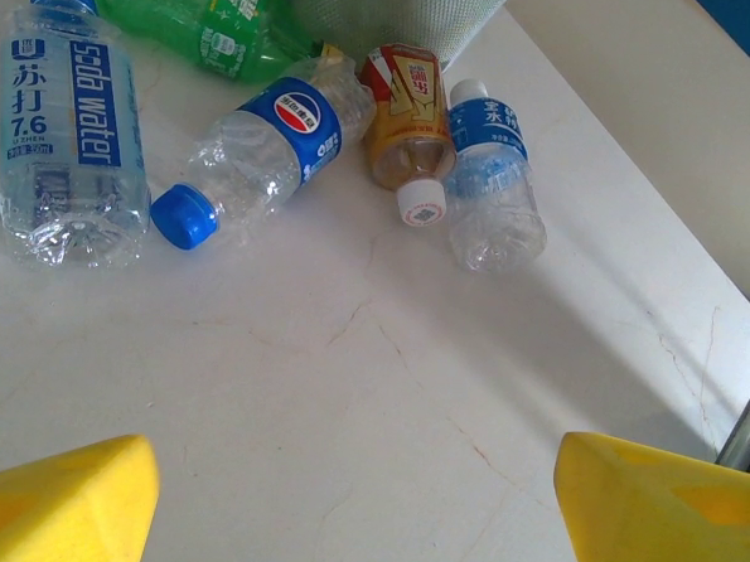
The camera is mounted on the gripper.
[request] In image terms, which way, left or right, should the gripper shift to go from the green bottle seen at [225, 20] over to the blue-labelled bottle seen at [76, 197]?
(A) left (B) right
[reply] A
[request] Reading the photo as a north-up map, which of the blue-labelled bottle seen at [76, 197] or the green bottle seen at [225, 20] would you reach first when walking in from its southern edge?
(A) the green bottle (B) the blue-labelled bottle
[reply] B
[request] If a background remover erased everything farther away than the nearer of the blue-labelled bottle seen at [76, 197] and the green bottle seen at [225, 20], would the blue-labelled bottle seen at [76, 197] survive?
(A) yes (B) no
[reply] A
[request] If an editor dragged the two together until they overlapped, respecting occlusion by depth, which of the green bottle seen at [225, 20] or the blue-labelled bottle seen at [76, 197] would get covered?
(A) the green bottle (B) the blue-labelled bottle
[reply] A
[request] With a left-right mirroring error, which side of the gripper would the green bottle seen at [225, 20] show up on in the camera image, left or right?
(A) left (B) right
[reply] B
